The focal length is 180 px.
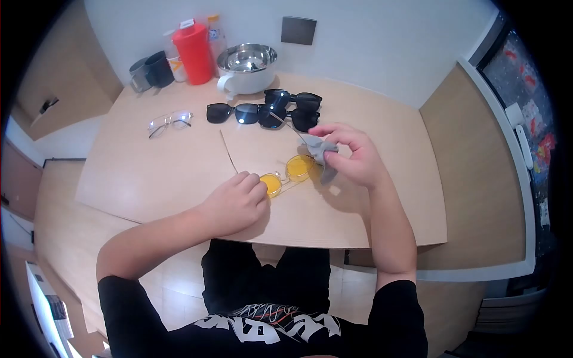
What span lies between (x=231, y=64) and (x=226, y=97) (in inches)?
3.99

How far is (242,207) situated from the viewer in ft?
0.873

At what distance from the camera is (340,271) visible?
3.538 ft

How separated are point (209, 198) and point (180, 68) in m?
0.427

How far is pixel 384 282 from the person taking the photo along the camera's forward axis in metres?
0.294

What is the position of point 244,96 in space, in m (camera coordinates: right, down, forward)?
(-0.100, -0.254, 0.441)

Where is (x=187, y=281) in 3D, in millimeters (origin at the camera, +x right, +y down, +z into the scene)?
(-631, 616, 1014)

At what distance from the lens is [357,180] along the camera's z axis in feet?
0.861

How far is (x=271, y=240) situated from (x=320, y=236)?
0.099 m

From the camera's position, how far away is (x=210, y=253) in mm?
577

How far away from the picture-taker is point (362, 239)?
1.156 feet

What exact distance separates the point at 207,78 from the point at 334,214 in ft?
1.686

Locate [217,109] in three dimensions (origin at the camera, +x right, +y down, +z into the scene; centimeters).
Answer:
(-16.0, -20.4, 40.8)

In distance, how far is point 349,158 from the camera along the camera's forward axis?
0.257 m

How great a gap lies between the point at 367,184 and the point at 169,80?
63.5 centimetres

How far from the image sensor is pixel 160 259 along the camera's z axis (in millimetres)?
241

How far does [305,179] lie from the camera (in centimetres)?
38.9
